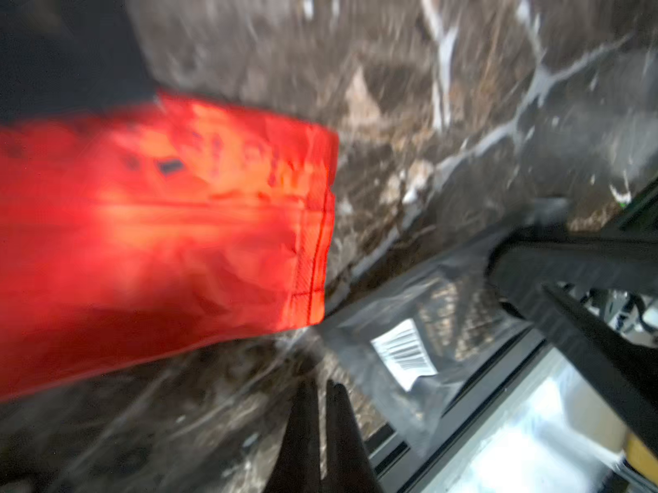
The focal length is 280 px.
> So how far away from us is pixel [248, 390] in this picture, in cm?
Approximately 8.8 cm.
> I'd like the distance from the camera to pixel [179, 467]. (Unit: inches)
Approximately 3.3 in.
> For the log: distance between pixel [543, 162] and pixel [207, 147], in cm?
Approximately 16.8 cm.
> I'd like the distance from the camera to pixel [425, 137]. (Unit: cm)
Approximately 10.0 cm.
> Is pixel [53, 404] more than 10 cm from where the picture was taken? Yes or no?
No.
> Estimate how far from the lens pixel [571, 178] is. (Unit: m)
Approximately 0.167 m.
